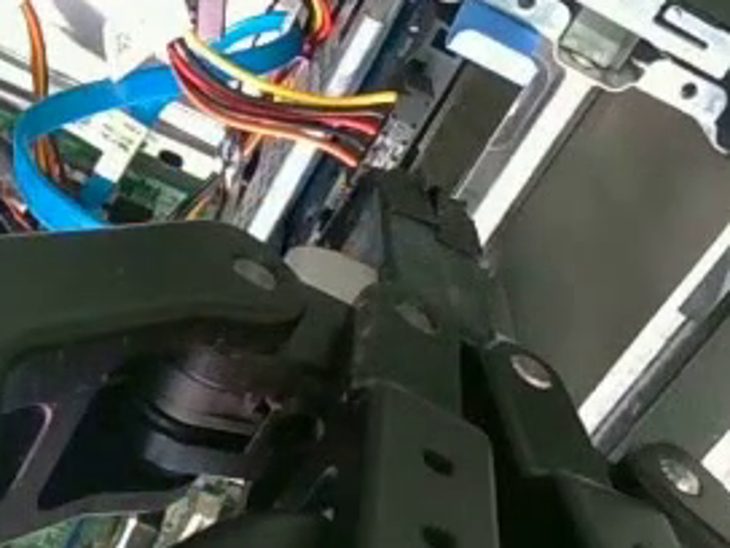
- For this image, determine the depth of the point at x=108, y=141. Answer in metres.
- It's 0.314 m away.
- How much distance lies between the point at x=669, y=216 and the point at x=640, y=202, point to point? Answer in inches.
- Just about 0.9 in.
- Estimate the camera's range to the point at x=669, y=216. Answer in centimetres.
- About 26.3 cm from the camera.
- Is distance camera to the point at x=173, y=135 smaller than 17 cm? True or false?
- False
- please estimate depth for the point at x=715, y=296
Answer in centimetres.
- The depth is 21.3 cm.
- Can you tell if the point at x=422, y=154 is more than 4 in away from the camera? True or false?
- True
